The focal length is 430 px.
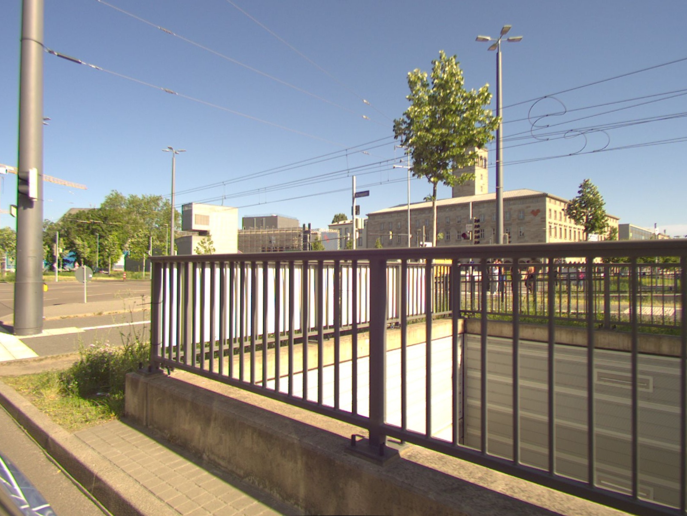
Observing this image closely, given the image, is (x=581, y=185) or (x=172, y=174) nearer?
(x=581, y=185)

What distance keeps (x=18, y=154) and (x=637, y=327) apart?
1189 cm

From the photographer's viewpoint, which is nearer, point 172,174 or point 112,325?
point 112,325

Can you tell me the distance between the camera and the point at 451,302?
777 cm

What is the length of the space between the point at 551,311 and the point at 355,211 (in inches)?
347

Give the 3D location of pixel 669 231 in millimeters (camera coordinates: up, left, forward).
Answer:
(83, -1045, 1366)

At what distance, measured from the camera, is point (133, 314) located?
11873 millimetres

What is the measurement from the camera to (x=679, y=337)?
19.0 feet

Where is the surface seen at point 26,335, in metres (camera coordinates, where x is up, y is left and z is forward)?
(-1.49, 6.31, 8.58)

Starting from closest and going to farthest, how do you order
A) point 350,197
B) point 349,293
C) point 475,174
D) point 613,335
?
1. point 349,293
2. point 613,335
3. point 475,174
4. point 350,197

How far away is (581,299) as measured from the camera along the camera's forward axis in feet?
57.1

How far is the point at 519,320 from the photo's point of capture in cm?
732

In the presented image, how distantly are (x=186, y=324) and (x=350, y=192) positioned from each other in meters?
7.83

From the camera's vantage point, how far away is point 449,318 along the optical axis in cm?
757

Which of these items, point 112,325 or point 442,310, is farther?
point 112,325

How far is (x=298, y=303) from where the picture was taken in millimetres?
5031

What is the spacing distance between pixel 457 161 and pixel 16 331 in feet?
33.8

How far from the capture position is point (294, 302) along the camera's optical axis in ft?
16.2

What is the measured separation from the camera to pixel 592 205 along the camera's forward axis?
69.2 feet

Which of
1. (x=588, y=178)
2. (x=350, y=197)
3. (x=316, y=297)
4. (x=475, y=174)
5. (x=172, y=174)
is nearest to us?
(x=316, y=297)

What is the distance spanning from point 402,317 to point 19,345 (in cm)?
664

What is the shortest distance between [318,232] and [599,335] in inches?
2887

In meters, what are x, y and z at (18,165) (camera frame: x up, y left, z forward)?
(1.81, 6.56, 8.69)
